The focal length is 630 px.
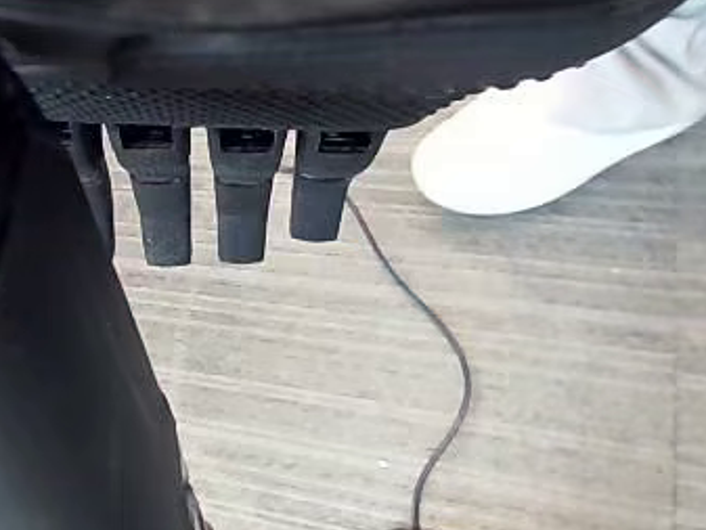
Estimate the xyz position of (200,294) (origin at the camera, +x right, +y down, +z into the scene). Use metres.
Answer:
(-0.171, 0.034, 0.694)

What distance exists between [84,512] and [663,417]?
0.644 metres

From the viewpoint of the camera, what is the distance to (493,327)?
654 millimetres

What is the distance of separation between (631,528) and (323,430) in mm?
274

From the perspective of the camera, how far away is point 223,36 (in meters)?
0.063

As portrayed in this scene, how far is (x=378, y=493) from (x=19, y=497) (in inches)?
24.58

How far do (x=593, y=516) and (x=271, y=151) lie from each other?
1.952 feet

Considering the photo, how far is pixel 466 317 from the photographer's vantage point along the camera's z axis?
658 millimetres

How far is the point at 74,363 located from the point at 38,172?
2.0cm

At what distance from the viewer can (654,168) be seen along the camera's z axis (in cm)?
65.6

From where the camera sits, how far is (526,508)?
0.635m

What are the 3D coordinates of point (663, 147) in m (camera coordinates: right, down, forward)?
(0.290, -0.115, 0.657)

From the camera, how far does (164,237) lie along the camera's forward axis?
0.516ft

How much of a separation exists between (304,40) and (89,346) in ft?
0.133

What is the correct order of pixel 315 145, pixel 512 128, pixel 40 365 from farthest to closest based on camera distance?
1. pixel 512 128
2. pixel 315 145
3. pixel 40 365

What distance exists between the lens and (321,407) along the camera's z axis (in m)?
0.664

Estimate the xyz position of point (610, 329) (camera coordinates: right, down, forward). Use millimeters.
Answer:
(230, 56, 643)

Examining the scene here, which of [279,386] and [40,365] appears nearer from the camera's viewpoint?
[40,365]

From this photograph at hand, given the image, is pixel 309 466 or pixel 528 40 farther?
pixel 309 466

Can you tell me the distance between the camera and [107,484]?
2.72 inches

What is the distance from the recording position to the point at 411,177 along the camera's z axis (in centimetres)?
68.0

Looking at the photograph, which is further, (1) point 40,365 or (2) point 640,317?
(2) point 640,317

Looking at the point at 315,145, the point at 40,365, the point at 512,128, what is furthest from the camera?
the point at 512,128
